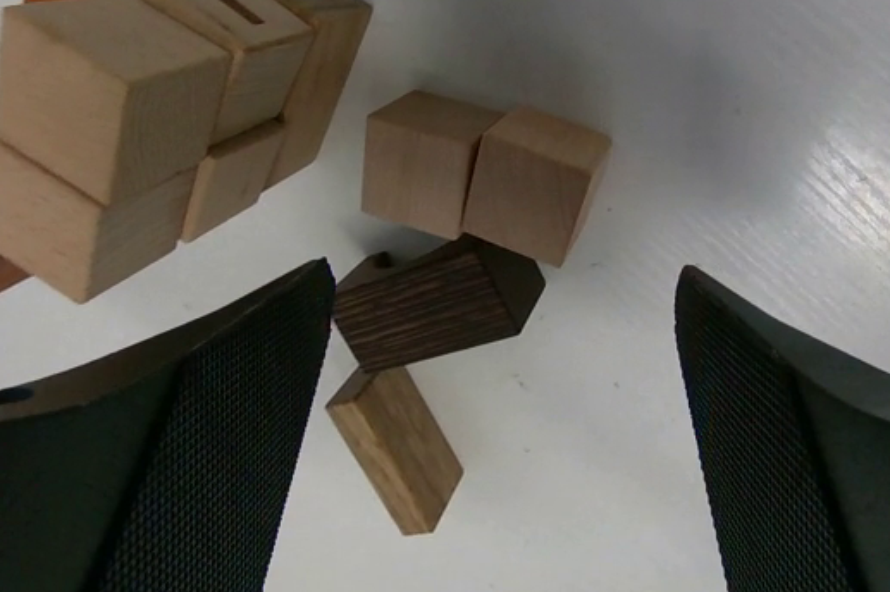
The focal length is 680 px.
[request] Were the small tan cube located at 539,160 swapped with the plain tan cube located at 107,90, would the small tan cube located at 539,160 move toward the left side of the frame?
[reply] yes
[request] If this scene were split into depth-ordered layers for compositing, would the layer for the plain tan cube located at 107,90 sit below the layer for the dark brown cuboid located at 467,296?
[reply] no
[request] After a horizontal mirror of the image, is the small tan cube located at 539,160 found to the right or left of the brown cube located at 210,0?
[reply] left
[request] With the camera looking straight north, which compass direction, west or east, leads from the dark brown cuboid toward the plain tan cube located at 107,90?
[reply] west
